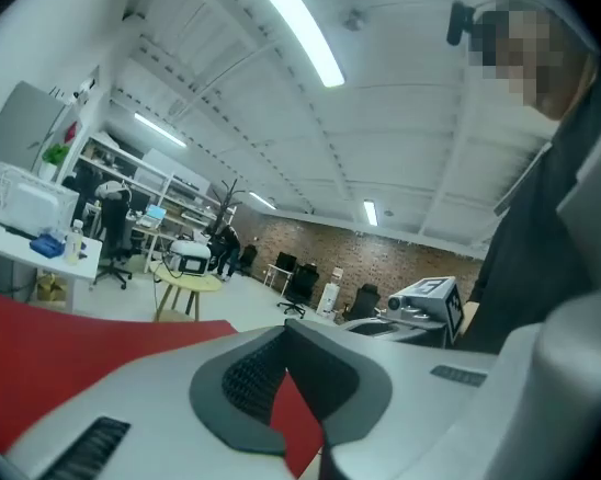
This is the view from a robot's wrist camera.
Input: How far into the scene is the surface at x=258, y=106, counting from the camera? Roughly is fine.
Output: around 192 cm
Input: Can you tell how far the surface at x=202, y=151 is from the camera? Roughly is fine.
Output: around 345 cm
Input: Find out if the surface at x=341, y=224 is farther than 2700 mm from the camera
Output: yes
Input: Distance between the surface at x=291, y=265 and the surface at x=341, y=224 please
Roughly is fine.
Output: around 195 cm
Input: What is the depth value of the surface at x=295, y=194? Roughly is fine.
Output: around 445 cm
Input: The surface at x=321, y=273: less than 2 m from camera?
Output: no
